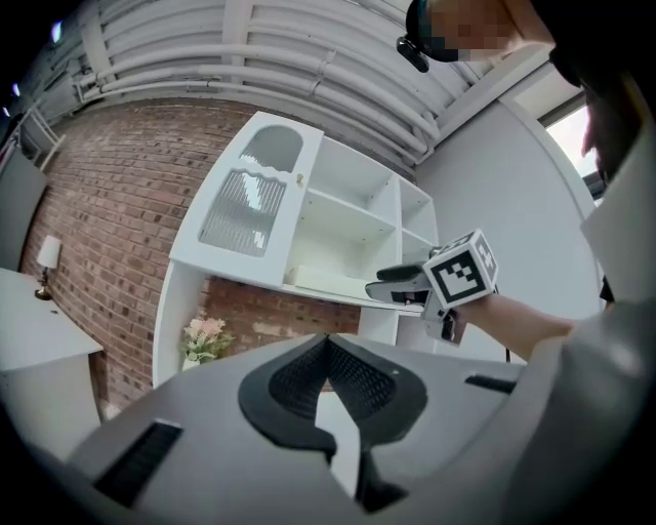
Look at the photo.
Q: Not the pixel distance, the real one: how far is the point at (320,128) from the point at (234,339)?
A: It comes to 60.3 in.
Q: Not the pixel distance, the real one: how far is the point at (406,191) from the point at (330,167)?
A: It comes to 17.1 in.
Q: Not the pixel distance, the real one: how far is the point at (461,345) from the point at (436,193)?
A: It comes to 47.1 in.
